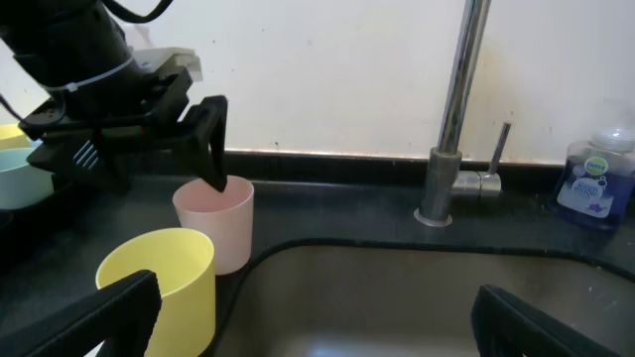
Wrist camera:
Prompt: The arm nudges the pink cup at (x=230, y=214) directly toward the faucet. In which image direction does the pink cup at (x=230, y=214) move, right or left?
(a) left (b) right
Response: b

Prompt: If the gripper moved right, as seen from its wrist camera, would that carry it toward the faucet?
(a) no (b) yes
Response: b

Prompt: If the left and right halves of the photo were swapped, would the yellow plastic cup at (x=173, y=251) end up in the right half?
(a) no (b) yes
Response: b

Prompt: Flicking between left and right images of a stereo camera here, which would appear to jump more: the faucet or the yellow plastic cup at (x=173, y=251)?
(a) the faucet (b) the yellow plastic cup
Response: b

